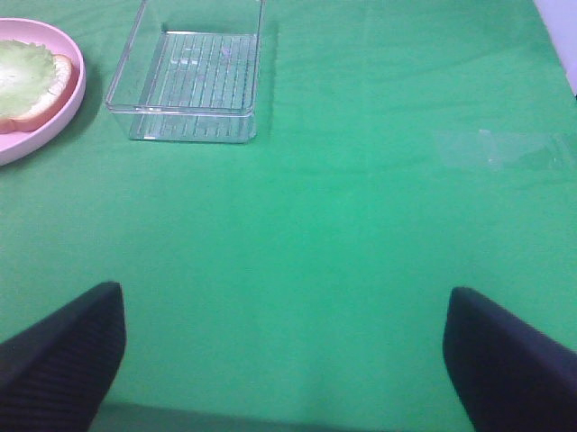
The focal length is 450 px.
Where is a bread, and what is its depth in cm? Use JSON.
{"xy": [49, 103], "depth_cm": 42.6}
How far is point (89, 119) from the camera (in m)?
0.448
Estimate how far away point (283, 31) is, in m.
0.533
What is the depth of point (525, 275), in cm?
35.3
